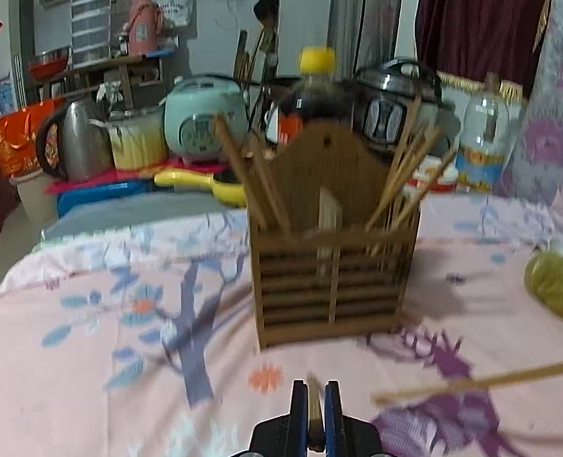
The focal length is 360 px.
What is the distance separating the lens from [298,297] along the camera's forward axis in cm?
30.8

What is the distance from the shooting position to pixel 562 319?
347 mm

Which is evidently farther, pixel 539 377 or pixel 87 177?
pixel 87 177

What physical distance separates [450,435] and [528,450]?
0.240ft

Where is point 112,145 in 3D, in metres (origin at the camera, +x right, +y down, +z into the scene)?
(-0.448, -0.238, 0.874)

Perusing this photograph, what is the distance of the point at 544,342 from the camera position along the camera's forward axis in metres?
0.312

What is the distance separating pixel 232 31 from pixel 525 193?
6.655 ft

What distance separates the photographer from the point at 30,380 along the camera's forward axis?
0.272 meters

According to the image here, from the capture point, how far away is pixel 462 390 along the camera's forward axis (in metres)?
0.263

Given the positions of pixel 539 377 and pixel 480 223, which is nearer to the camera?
pixel 539 377

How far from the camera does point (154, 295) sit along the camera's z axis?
39.8 cm

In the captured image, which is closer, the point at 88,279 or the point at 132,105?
the point at 88,279

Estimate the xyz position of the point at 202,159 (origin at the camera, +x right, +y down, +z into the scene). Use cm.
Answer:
(-19.7, -17.6, 87.7)

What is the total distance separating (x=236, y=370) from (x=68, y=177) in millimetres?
837

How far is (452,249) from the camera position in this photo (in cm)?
49.4

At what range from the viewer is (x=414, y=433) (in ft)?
0.754

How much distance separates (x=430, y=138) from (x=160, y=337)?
31.0 cm
